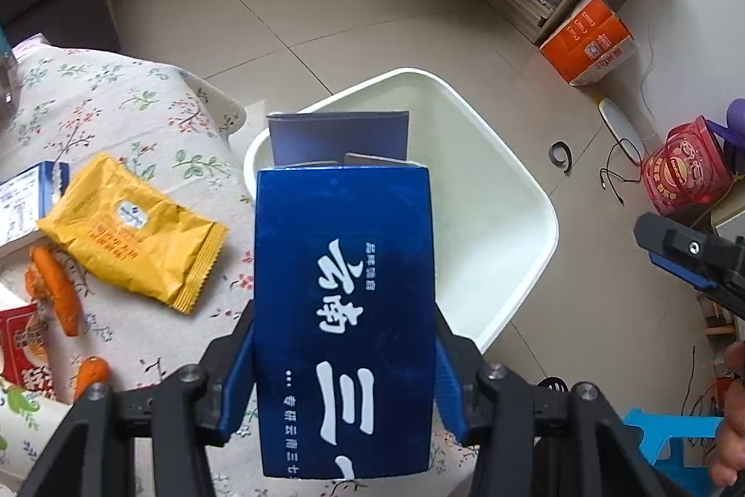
### What gripper opening do I need for the blue box located at 344,301?
a: 0.117 m b: 0.253 m c: 0.054 m
c

### Which is farther from the spot the photo was taken from, the blue box located at 344,301 or the yellow wrapper located at 140,242?
a: the yellow wrapper b: the blue box
a

